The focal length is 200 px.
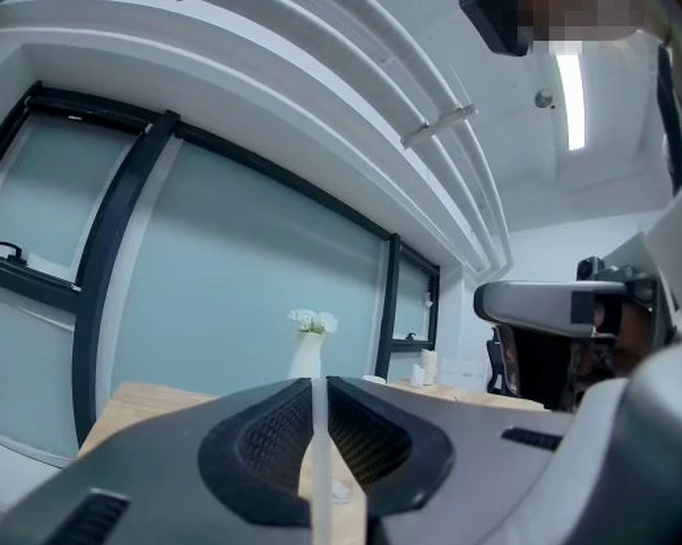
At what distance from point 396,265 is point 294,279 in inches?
33.95

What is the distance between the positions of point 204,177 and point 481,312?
3.561ft

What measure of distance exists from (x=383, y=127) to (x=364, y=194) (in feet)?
1.293

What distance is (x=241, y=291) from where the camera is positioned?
0.846 meters

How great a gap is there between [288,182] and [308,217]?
23.8cm

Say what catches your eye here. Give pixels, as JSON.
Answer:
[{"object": "thin white straw", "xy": [319, 464]}]

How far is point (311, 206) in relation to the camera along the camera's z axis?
1170mm

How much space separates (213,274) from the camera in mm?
764

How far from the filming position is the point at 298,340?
0.498m

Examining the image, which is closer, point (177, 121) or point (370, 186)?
point (177, 121)

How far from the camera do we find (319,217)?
1.205m

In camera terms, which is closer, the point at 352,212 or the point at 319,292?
the point at 319,292

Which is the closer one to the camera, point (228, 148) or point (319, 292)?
point (228, 148)

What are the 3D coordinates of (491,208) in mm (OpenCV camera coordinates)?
(1203, -499, 1370)

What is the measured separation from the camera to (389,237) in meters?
1.602

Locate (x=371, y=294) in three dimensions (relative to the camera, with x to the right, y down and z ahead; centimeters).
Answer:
(23.2, 16.2, 147.2)

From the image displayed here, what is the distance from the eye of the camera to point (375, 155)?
1094 millimetres

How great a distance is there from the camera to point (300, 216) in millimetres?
1114
